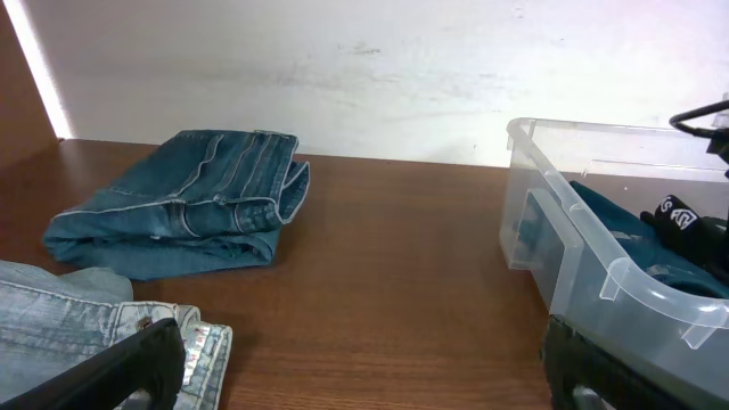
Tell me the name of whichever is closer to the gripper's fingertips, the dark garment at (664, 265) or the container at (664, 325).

container

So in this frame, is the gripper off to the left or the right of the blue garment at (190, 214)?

right

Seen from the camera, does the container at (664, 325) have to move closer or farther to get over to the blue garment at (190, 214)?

farther

